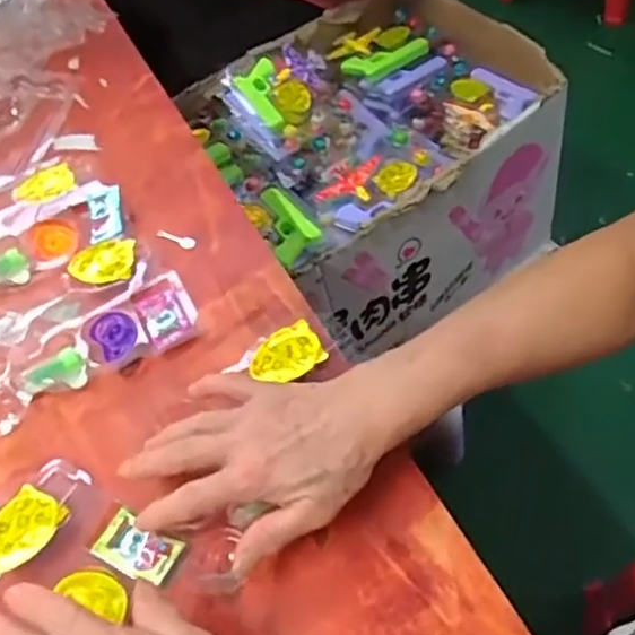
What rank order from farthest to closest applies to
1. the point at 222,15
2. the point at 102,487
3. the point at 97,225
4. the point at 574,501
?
the point at 222,15 > the point at 574,501 > the point at 97,225 > the point at 102,487

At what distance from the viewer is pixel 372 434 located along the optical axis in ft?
1.37

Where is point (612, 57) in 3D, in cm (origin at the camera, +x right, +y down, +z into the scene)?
(76.1, -67.1, 166.4)

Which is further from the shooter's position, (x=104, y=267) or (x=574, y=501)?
(x=574, y=501)

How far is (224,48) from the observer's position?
1254 mm

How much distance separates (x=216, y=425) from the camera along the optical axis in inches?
17.51

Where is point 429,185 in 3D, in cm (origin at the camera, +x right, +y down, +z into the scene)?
(12.6, -14.8, 74.8)

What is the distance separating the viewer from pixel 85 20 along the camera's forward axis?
778mm

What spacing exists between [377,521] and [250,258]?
244 millimetres

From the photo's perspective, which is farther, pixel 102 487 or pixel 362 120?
pixel 362 120

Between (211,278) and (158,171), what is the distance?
145 mm

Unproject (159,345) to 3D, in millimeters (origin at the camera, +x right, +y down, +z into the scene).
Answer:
(-119, 20, 535)

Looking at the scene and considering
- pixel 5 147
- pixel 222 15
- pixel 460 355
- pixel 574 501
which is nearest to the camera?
pixel 460 355

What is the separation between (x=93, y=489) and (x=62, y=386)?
0.09m

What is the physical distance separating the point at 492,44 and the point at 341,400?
683 millimetres

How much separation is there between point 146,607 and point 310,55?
73.6 cm

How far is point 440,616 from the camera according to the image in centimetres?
40.5

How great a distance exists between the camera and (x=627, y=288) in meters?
0.40

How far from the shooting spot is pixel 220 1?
3.769ft

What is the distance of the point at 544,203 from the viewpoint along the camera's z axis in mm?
947

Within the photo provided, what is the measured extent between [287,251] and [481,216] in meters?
0.28

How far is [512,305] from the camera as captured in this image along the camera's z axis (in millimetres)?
421

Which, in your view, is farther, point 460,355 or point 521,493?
point 521,493
